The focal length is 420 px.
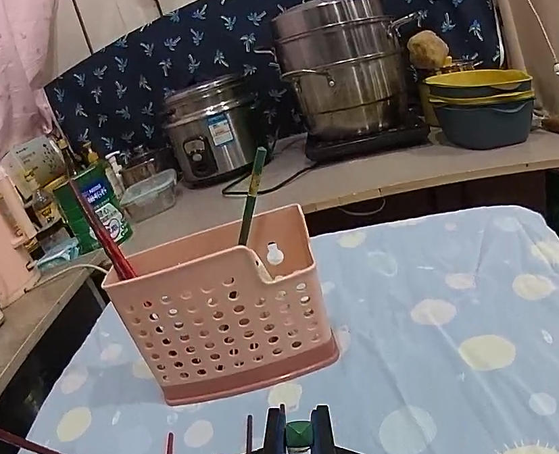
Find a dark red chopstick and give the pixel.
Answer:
[42, 450]

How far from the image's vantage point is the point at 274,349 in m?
0.375

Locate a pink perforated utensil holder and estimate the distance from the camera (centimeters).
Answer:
(229, 317), 35.6 centimeters

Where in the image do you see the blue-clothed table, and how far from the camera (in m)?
[532,338], 0.332 m

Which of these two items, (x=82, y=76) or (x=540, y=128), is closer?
(x=540, y=128)

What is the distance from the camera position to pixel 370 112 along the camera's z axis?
891 millimetres

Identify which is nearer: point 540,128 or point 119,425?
point 119,425

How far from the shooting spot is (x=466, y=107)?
741mm

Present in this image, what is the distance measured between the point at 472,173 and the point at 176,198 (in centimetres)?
72.4

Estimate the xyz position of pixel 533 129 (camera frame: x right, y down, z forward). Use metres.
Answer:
(0.589, -0.264, 0.851)

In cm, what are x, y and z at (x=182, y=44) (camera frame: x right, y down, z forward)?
(-29.7, -58.0, 119.6)

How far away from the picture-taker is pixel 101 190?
0.861 meters

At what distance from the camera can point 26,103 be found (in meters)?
1.166

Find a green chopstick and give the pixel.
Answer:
(253, 191)

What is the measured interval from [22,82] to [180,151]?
0.653 meters

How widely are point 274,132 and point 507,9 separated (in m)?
0.814

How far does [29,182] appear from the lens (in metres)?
1.041

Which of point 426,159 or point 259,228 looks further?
point 426,159

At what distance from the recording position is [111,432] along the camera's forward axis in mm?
376

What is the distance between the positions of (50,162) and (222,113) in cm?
68.2

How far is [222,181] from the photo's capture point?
1076mm
